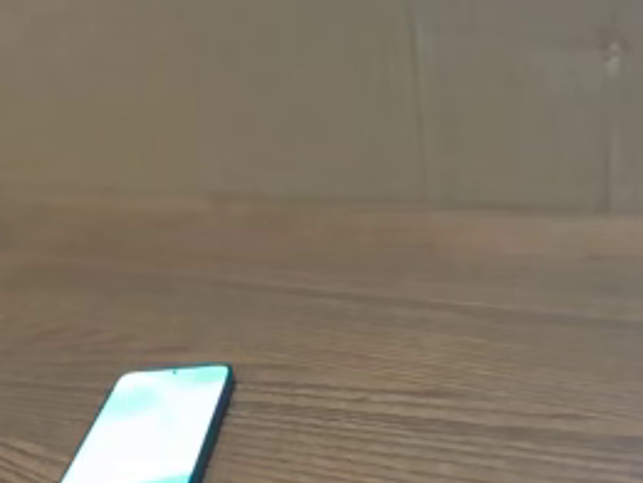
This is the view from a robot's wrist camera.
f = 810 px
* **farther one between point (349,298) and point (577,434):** Point (349,298)
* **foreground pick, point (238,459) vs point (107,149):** Point (238,459)
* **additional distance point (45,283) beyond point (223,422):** 22.6 centimetres
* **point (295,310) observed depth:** 55.7 centimetres
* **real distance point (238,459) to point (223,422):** 3.7 centimetres
